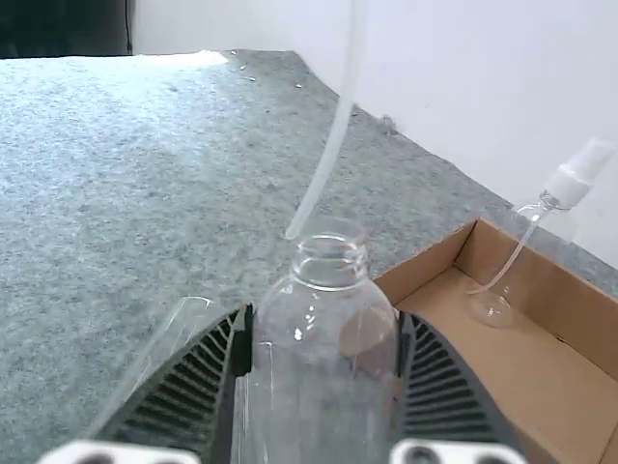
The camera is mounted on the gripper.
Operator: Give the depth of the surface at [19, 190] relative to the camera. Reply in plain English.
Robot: Maybe 333 millimeters.
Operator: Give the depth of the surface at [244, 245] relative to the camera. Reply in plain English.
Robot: Maybe 341 millimeters.
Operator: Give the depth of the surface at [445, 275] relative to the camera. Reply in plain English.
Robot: Maybe 355 millimeters.
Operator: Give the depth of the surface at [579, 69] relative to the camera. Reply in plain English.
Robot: Maybe 417 millimeters.
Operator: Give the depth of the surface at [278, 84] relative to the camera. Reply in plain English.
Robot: Maybe 625 millimeters.
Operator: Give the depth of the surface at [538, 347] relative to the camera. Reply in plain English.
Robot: Maybe 315 millimeters.
